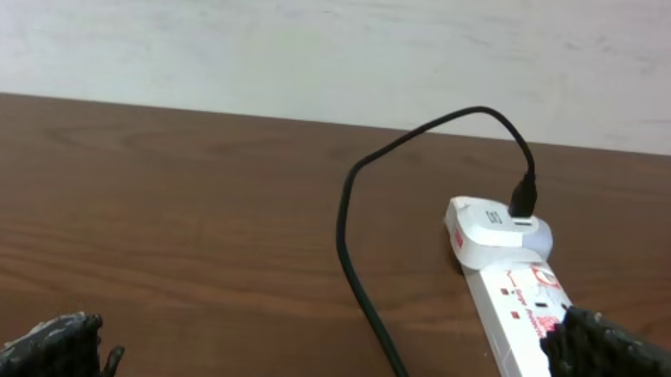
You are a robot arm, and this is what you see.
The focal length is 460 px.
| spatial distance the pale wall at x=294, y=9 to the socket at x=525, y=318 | 16.3 inches |
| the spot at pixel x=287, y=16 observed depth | 21.2 inches |
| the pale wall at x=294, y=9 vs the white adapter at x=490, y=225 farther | the pale wall |
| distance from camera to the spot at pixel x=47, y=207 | 15.4 inches |
